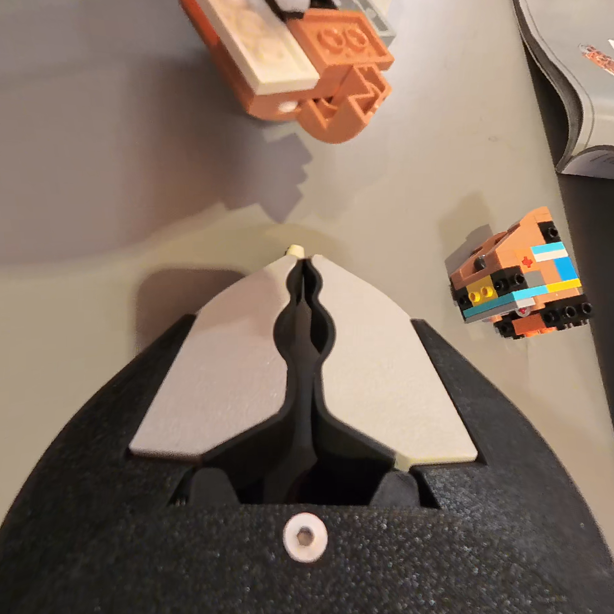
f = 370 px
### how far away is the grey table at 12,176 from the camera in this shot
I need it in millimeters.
Depth: 145 mm.

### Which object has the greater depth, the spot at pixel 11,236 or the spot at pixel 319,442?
That's the spot at pixel 11,236.

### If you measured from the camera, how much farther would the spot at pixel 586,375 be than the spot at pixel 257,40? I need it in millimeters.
105 mm, approximately.

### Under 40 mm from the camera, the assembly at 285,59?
no

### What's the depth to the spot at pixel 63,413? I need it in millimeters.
130 mm from the camera.

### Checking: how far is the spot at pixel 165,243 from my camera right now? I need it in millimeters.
Estimated at 151 mm.

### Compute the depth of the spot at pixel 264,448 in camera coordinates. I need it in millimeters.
Roughly 73 mm.

